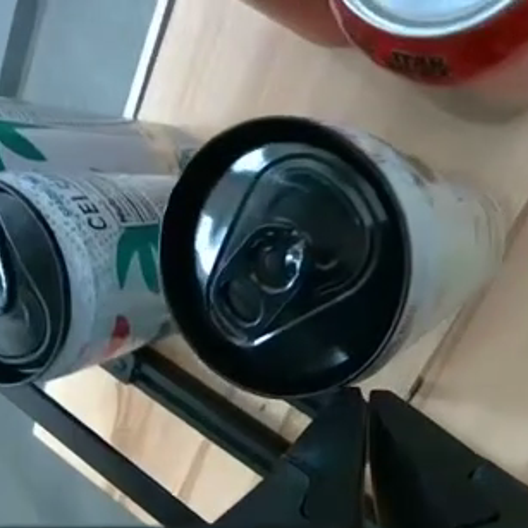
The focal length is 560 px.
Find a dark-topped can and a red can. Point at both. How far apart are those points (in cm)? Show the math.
Dark-topped can: pixel (36, 241), depth: about 13.3 cm
Red can: pixel (487, 50), depth: about 12.4 cm
Offset in the image plane: about 11.3 cm
Depth offset = 13.3 - 12.4 = 0.9 cm
Total distance = sqrt(offset in the image plane^2 + depth offset^2) = sqrt(11.3^2 + 0.9^2) = 11.3 cm
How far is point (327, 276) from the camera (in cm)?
11.0
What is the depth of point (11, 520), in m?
1.860
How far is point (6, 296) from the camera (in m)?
0.138
